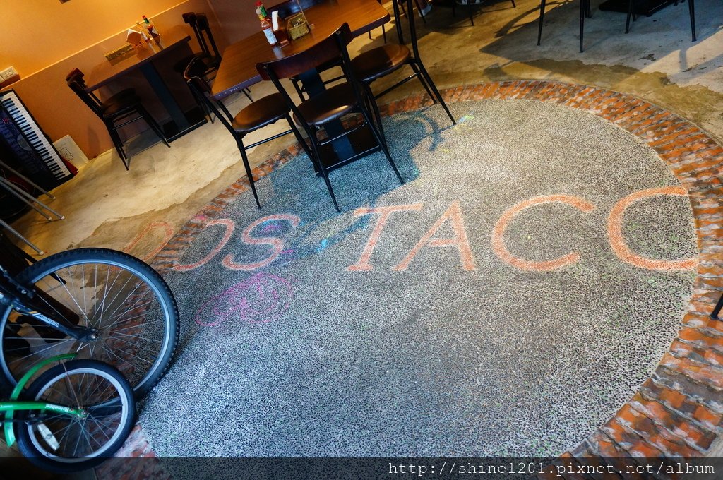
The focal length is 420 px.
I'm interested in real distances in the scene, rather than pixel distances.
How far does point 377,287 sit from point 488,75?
2.35 metres

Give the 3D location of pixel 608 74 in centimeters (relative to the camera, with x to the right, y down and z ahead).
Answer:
(176, -118, 296)

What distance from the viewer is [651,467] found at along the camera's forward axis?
51.7 inches

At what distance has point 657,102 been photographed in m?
2.56

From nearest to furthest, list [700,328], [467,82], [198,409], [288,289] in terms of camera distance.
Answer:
1. [700,328]
2. [198,409]
3. [288,289]
4. [467,82]

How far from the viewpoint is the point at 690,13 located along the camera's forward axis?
9.32 feet

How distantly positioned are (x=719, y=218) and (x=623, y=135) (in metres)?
0.81

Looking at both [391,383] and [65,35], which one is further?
[65,35]

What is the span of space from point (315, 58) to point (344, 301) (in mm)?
1373

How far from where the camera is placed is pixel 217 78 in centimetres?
293

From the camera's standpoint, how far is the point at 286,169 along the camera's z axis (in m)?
3.54

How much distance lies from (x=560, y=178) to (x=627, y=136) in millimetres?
522

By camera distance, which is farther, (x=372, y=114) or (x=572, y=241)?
(x=372, y=114)

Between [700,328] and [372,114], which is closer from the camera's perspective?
[700,328]

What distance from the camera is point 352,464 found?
1.57 metres

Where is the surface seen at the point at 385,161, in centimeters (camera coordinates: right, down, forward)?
(18, -59, 312)

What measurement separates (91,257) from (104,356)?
2.55 ft

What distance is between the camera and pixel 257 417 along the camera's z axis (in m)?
1.86

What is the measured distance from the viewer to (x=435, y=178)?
2730mm

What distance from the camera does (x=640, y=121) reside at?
8.25 feet

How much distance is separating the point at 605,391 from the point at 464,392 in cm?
50

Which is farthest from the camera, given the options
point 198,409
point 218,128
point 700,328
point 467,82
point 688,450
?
point 218,128

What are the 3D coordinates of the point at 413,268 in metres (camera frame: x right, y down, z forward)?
(0.28, 0.15, 2.22)
